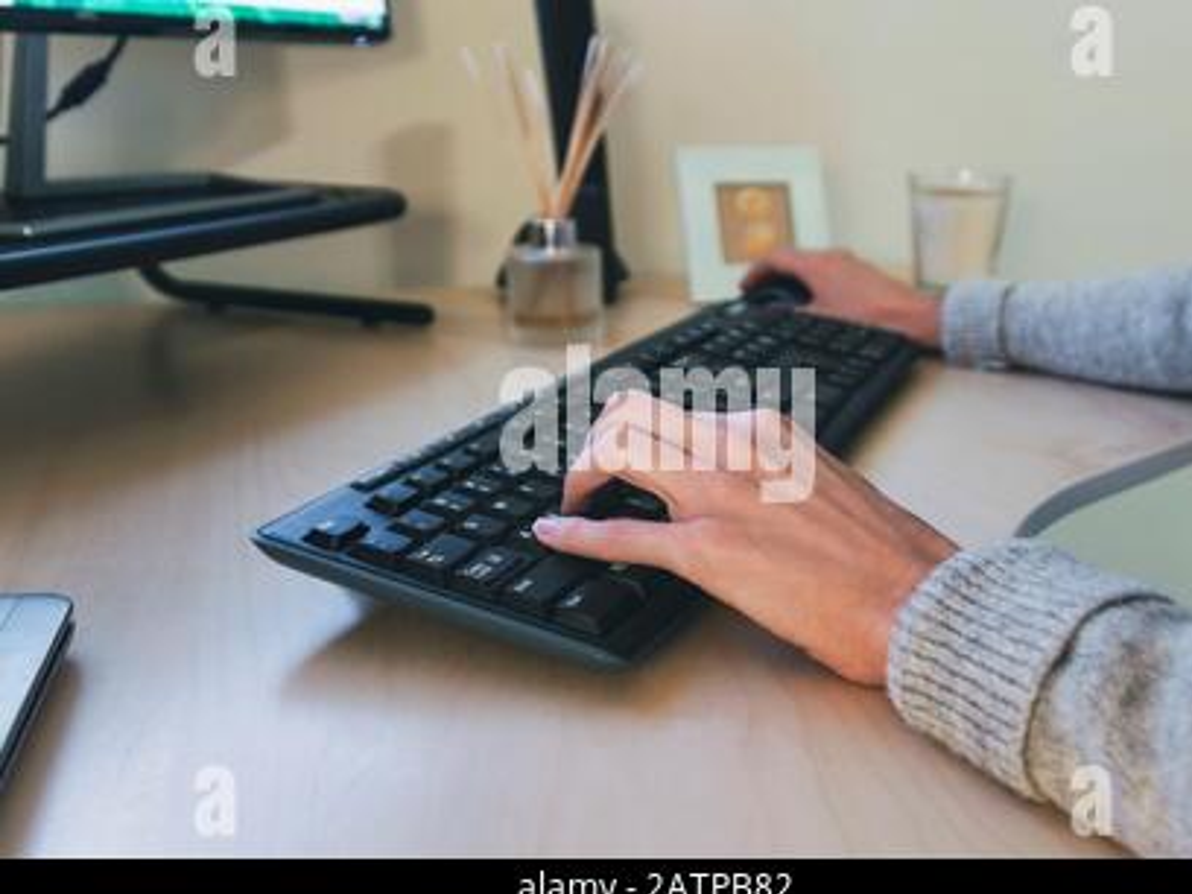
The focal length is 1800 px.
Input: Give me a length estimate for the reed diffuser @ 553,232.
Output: 0.23 m
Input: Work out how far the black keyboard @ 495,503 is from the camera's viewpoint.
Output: 0.91 m
